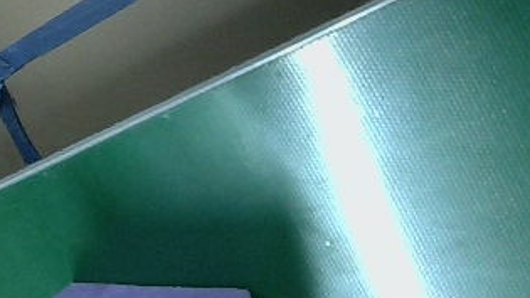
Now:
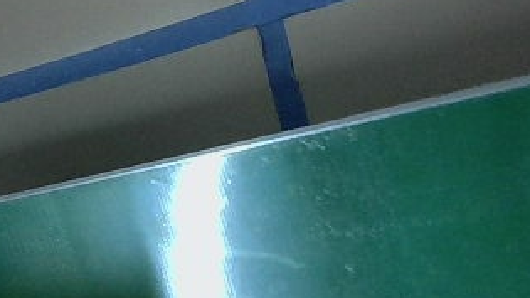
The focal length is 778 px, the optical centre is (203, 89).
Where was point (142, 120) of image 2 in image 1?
out of view
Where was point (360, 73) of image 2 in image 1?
out of view
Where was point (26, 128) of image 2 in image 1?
out of view
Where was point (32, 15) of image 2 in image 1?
out of view
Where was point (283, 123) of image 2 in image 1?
out of view
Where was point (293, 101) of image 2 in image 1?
out of view
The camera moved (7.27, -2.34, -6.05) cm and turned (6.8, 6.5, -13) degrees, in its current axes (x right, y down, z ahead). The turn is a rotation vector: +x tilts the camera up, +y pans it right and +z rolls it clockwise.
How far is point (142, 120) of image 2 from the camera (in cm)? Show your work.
Match in image 1: out of view, so can't triangulate
Estimated depth ≈ 28.7 cm
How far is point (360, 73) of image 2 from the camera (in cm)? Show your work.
Match in image 1: out of view, so can't triangulate
Estimated depth ≈ 25.5 cm
